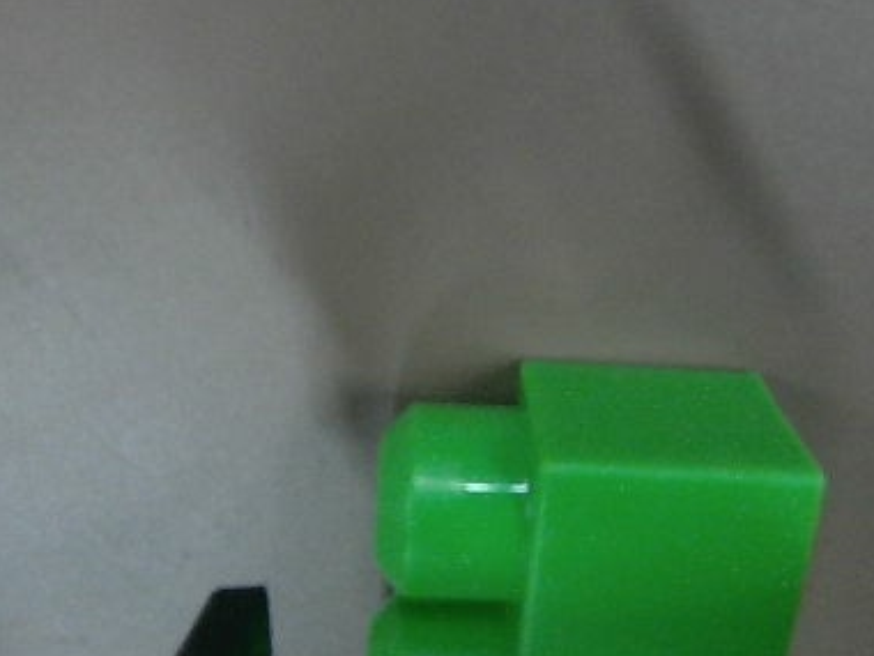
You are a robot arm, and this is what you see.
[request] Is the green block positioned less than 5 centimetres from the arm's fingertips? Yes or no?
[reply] yes
